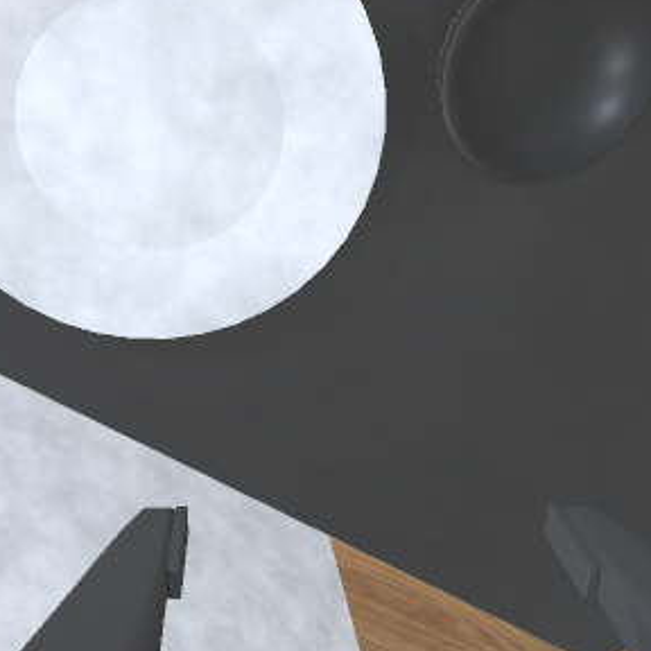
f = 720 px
Expressed in the hand's own frame, the displacement to the plate at (141, 107) is 8 cm to the left, 6 cm up and 28 cm forward.
Lining my fingers up with the spot at (500, 224) takes a sideways move of 14 cm to the right.
